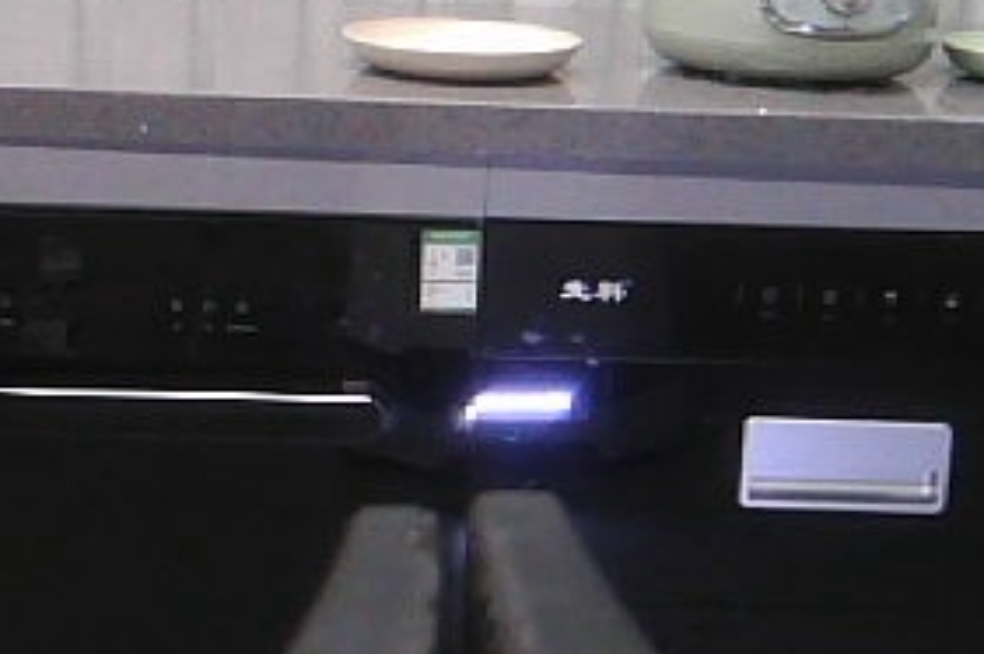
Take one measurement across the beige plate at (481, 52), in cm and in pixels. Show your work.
Actual size ~ 17.5 cm
Opposite edges: (347, 45), (571, 57)
Apparent size = sqrt((571 - 347)**2 + (57 - 45)**2) = 224 px
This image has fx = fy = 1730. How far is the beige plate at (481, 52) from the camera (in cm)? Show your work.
Distance from the camera = focal length * actual size / apparent size = 1730 * 17.5 / 224 = 135.2 cm
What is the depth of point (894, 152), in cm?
127.5
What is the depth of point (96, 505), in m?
1.303
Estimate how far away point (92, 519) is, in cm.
130.5
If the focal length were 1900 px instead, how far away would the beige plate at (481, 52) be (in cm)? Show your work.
Distance from the camera = focal length * actual size / apparent size = 1900 * 17.5 / 224 = 148.4 cm
